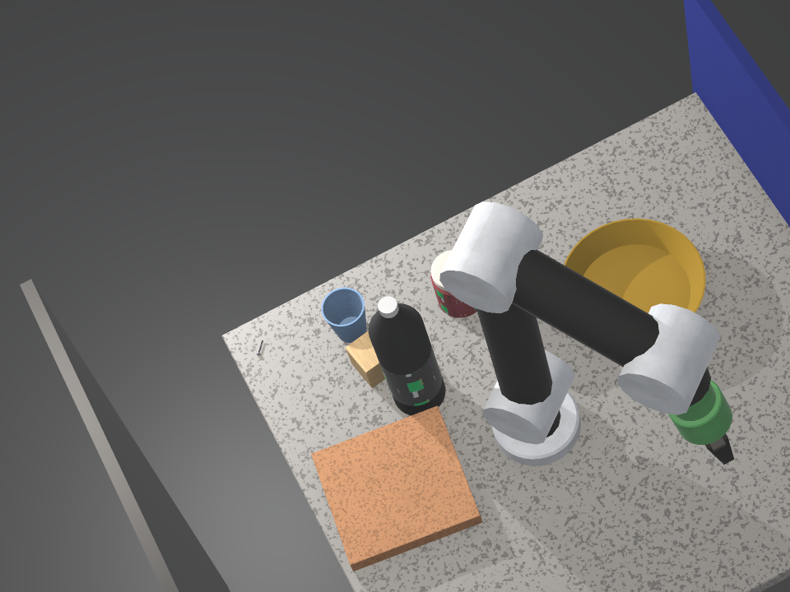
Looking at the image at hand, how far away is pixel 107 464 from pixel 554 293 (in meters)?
0.716

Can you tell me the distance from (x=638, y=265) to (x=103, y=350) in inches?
62.23

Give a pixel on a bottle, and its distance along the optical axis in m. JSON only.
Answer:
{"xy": [406, 357], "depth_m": 3.623}

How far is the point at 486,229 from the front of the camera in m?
3.231

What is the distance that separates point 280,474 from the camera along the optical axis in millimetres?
4831

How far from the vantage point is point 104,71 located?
5401mm

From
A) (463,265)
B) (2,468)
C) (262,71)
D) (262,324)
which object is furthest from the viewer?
(262,71)

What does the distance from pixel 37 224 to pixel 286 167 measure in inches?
22.86

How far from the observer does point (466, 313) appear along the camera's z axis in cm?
386.4

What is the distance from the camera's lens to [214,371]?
497.4 cm

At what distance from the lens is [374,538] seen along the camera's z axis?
368.7 centimetres

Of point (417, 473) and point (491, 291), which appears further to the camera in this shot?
point (417, 473)

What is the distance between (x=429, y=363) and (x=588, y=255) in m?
0.370

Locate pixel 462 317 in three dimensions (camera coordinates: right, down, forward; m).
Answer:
(0.114, 0.037, 3.882)

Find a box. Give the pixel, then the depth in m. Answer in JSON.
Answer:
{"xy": [396, 488], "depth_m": 3.722}

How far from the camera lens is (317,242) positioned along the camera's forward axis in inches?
200.13

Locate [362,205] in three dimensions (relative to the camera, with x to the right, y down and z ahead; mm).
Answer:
(-72, -201, 5109)

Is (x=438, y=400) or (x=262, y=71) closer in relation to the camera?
(x=438, y=400)

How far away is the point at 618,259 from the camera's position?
3.880 metres
